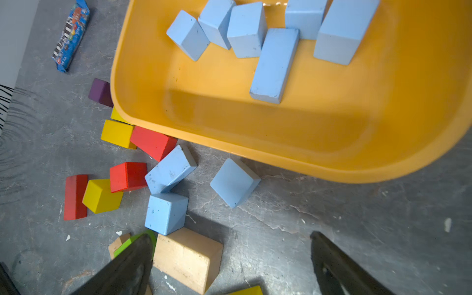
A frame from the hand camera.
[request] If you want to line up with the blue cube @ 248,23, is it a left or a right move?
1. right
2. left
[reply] 1. right
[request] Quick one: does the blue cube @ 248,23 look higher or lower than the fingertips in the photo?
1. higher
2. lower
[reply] 1. higher
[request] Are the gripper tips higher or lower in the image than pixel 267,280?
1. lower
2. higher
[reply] 2. higher
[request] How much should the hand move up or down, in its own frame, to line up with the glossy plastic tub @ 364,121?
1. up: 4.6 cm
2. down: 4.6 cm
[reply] 1. up: 4.6 cm
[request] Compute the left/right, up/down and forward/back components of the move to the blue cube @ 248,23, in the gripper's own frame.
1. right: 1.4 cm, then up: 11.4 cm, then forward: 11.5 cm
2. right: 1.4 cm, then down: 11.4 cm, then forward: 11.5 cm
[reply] 1. right: 1.4 cm, then up: 11.4 cm, then forward: 11.5 cm
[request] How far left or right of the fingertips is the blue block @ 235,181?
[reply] Right: 0.2 cm
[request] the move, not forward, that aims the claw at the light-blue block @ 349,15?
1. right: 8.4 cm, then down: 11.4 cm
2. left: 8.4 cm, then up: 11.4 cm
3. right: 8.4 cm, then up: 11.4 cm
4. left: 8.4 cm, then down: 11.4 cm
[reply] 3. right: 8.4 cm, then up: 11.4 cm
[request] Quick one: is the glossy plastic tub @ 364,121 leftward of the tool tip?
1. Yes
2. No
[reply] 2. No
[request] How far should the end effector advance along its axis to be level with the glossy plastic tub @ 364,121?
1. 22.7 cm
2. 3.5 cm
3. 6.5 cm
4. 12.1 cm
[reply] 3. 6.5 cm
